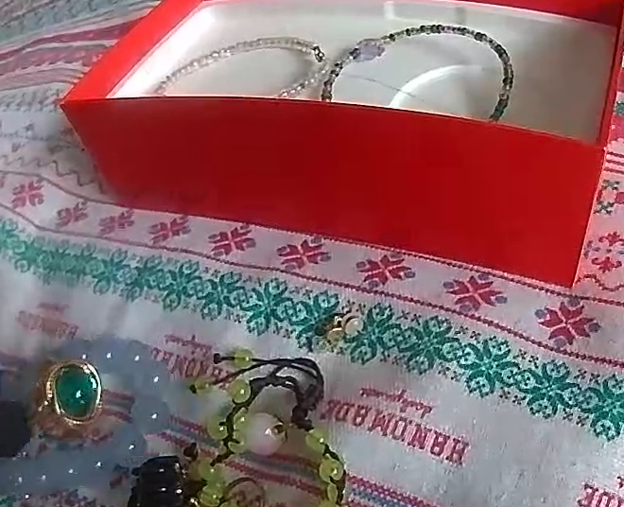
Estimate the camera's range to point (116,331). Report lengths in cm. 18.9 cm
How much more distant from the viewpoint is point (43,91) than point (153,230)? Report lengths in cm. 7.6 cm
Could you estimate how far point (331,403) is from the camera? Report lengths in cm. 15.3 cm
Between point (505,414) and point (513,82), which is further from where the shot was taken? point (513,82)
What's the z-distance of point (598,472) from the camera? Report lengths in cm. 12.3 cm
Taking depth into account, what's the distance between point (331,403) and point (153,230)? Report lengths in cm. 10.5 cm
